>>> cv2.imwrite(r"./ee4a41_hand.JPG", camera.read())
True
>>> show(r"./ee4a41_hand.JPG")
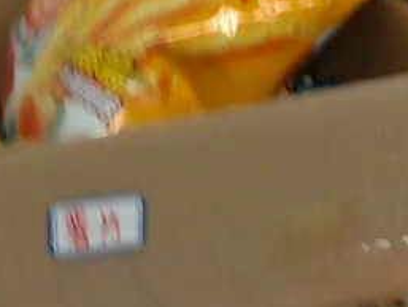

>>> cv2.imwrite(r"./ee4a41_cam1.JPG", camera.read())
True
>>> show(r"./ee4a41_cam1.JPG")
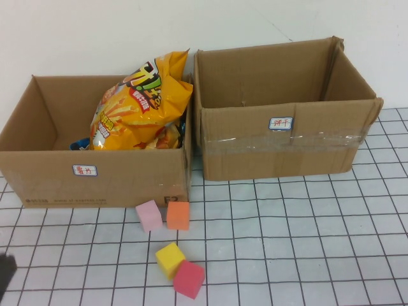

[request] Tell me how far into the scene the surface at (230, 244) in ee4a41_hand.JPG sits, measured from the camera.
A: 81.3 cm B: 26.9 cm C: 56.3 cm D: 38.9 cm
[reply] D
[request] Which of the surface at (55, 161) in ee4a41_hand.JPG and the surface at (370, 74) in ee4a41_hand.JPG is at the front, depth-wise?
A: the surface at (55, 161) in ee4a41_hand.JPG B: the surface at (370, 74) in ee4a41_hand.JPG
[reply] A
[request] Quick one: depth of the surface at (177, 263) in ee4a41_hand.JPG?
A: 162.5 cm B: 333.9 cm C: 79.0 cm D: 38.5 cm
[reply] D
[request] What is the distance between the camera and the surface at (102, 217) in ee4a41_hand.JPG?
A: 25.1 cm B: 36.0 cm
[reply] B
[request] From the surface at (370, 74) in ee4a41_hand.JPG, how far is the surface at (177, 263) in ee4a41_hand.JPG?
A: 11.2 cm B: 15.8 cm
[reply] B
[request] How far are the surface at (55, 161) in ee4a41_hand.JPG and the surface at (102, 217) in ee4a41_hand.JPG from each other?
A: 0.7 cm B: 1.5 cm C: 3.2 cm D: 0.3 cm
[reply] C
